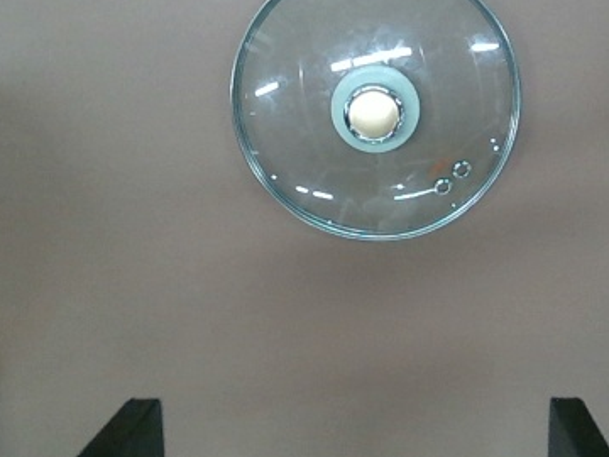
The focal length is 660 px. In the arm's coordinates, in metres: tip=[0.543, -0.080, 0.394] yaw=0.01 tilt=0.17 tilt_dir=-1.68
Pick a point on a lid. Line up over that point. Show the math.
Lid: pixel (378, 99)
Where the gripper would land: (394, 126)
Offset right in the picture ≈ -0.012 m
Offset up in the picture ≈ 0.023 m
Picture right, in the arm's axes = (cos(yaw), sin(yaw)) = (cos(0.01), sin(0.01)) = (1.000, 0.010)
Picture up, in the arm's axes = (-sin(yaw), cos(yaw)) = (-0.010, 1.000)
Move = offset right × picture right + offset up × picture up = -0.012 × (1.000, 0.010) + 0.023 × (-0.010, 1.000) = (-0.012, 0.023) m
Target = tip + move = (0.543, -0.080) + (-0.012, 0.023) = (0.531, -0.057) m
Length of the move = √((-0.012)² + 0.023²) = 0.026 m
Lined up to begin with (within 0.02 m)? 0.026 ≥ 0.02, so no
